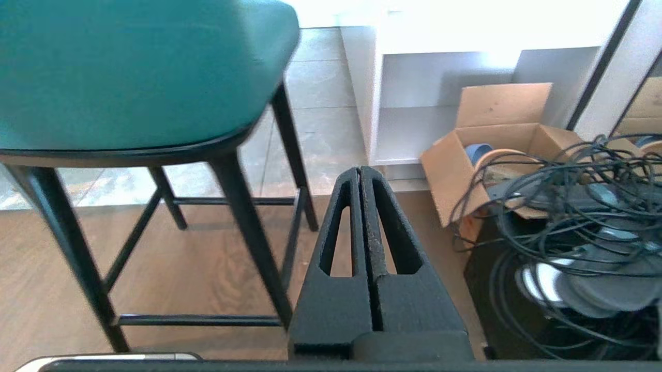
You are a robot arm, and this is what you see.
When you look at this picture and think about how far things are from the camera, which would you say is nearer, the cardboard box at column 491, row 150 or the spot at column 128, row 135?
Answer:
spot at column 128, row 135
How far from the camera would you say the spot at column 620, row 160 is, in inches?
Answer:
25.6
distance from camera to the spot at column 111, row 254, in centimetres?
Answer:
93.1
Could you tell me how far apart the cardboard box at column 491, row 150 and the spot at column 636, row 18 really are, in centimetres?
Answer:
41.6
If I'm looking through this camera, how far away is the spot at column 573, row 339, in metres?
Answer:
0.490
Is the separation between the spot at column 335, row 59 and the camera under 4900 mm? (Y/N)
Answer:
Y.
